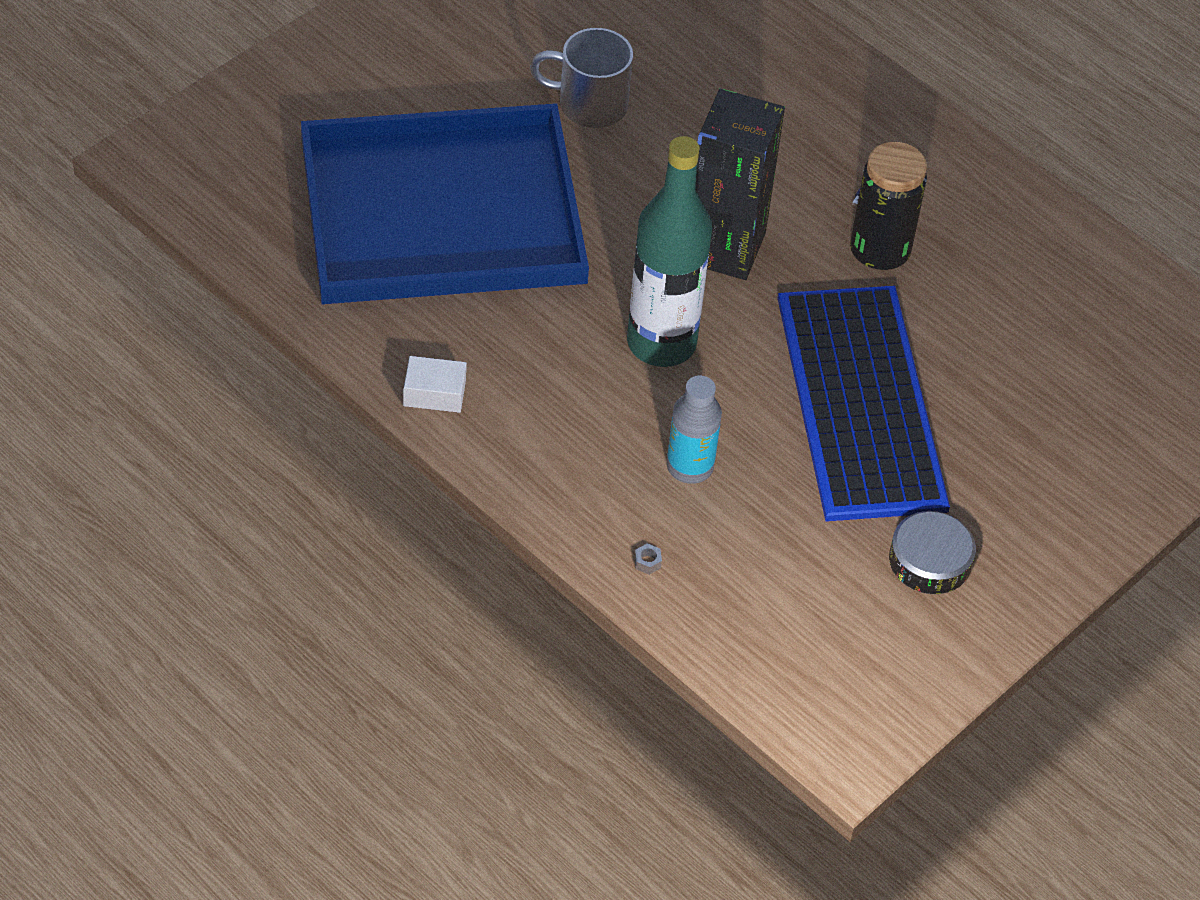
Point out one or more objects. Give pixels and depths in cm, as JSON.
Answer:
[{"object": "jar", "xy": [889, 205], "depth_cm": 313.1}, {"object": "mug", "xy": [591, 76], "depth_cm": 326.4}]

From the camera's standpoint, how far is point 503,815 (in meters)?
3.51

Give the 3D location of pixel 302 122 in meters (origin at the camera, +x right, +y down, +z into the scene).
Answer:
(-0.333, -0.367, 3.269)

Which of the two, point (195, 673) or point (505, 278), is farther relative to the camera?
point (195, 673)

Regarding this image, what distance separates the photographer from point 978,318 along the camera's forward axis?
3187 millimetres

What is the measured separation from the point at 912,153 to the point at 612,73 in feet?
1.33

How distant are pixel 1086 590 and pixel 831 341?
15.50 inches

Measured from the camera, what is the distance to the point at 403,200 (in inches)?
127.55

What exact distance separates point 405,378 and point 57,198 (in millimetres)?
1189

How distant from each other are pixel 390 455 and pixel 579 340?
2.454ft

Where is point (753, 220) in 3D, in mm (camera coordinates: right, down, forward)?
(164, -246, 3122)

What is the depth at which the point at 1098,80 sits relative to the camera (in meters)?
4.33

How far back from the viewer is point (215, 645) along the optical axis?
3634 mm

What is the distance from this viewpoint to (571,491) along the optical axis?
9.885ft

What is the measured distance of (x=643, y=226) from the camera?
2.98 m

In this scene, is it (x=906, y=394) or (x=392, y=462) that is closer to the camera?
(x=906, y=394)

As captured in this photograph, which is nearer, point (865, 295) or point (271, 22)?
point (865, 295)

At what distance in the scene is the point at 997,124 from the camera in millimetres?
4258
